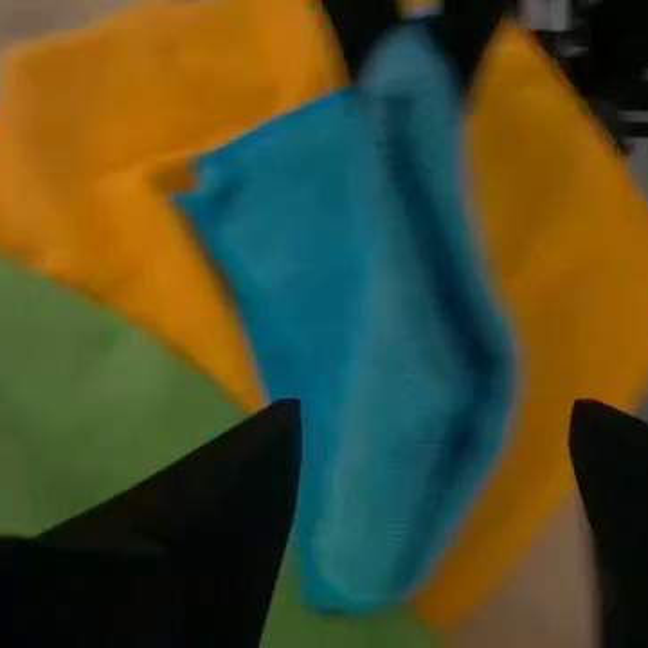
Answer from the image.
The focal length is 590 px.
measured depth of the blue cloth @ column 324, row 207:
0.240 m
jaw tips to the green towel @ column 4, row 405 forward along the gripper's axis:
0.077 m
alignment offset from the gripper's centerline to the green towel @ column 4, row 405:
left: 0.141 m; down: 0.035 m
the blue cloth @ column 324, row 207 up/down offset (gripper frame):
up: 0.020 m
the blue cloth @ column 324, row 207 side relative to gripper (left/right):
left
